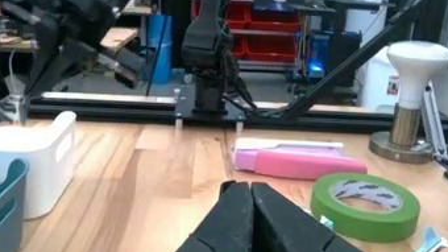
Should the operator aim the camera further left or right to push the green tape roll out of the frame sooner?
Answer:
left
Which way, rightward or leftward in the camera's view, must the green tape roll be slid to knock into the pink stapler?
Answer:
leftward
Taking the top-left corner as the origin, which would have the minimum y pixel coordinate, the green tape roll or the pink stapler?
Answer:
the pink stapler
